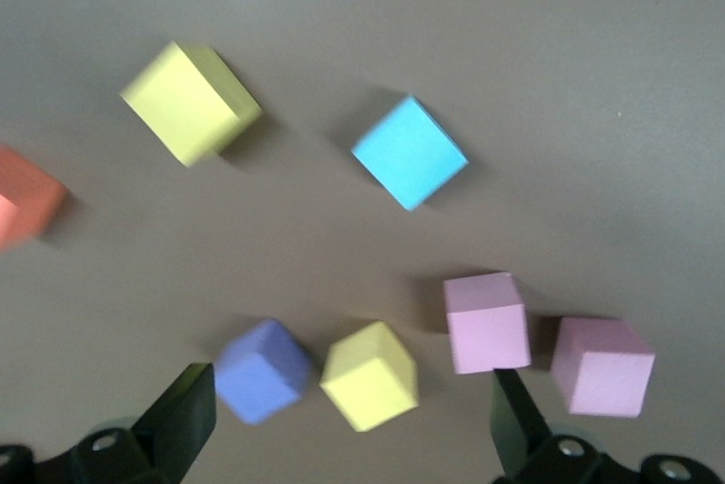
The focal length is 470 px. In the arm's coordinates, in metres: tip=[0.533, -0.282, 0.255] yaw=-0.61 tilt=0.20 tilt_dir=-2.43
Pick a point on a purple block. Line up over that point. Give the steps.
Purple block: at (260, 369)
Going straight down, the gripper lands at: (386, 200)
Gap right in the picture ~ -0.110 m
Gap up in the picture ~ -0.137 m
Picture right, in the arm's axes = (cos(yaw), sin(yaw)) = (cos(-0.61), sin(-0.61)) = (0.820, -0.573)
Picture up, in the arm's axes = (-sin(yaw), cos(yaw)) = (0.573, 0.820)
Move = gap right * picture right + gap up * picture up = -0.110 * (0.820, -0.573) + (-0.137) * (0.573, 0.820) = (-0.169, -0.049) m
Goal = tip + move = (0.533, -0.282) + (-0.169, -0.049) = (0.364, -0.331) m
Distance to move = sqrt((-0.169)**2 + (-0.049)**2) = 0.176 m
Lined up before the move (within 0.02 m)? 0.176 >= 0.02, so no
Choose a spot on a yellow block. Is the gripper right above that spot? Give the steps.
Yellow block: at (369, 374)
Going straight down, the gripper lands at: (386, 200)
Gap right in the picture ~ -0.015 m
Gap up in the picture ~ -0.137 m
Picture right, in the arm's axes = (cos(yaw), sin(yaw)) = (cos(-0.61), sin(-0.61)) = (0.820, -0.573)
Picture up, in the arm's axes = (-sin(yaw), cos(yaw)) = (0.573, 0.820)
Move = gap right * picture right + gap up * picture up = -0.015 * (0.820, -0.573) + (-0.137) * (0.573, 0.820) = (-0.091, -0.104) m
Goal = tip + move = (0.533, -0.282) + (-0.091, -0.104) = (0.442, -0.386) m
Distance to move = sqrt((-0.091)**2 + (-0.104)**2) = 0.138 m
Lined up (within 0.02 m)? 0.138 >= 0.02, so no
